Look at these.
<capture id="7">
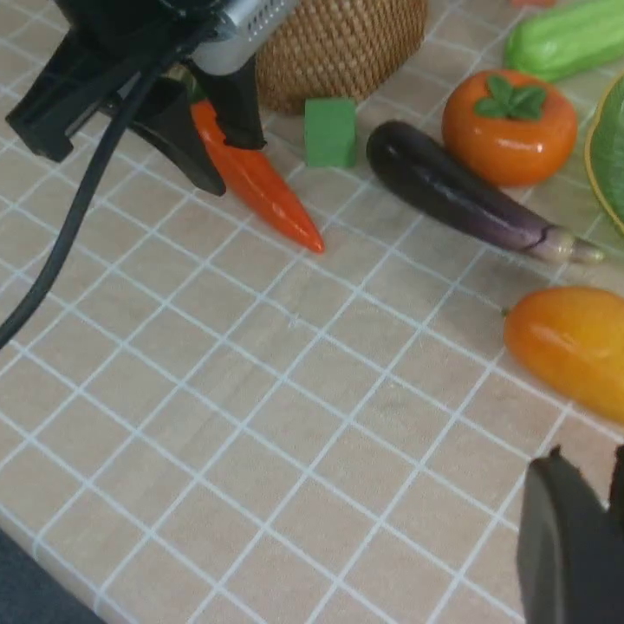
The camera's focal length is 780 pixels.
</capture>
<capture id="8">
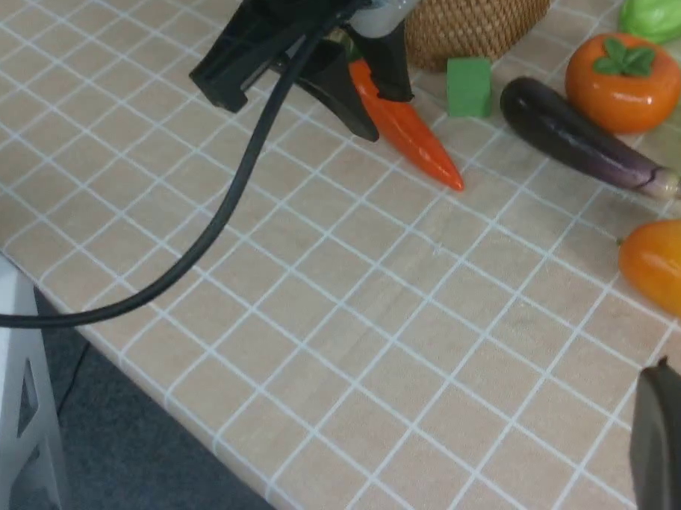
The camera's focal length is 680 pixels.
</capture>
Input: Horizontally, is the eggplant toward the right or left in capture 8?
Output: right
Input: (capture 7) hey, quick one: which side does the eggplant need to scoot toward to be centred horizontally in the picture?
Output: left
